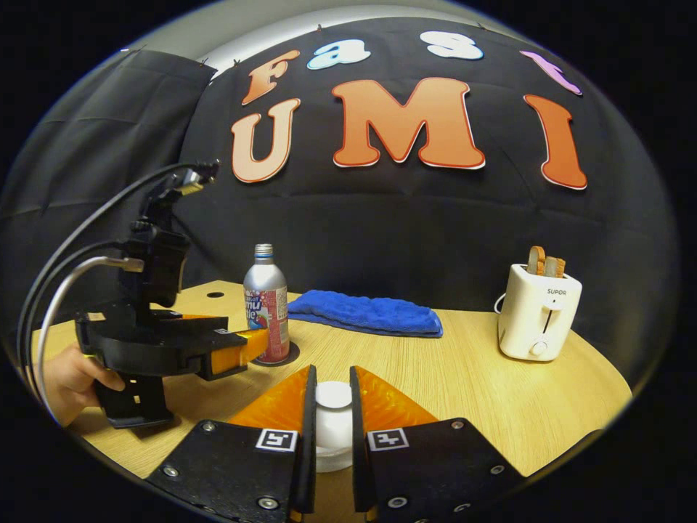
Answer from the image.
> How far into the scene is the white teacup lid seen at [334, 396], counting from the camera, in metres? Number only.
0.111
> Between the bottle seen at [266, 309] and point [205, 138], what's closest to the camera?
bottle seen at [266, 309]
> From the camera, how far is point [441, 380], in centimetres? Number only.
27.5
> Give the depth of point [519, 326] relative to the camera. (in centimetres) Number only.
28.4
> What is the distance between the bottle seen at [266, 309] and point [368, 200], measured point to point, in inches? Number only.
14.9
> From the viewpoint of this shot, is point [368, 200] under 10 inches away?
no
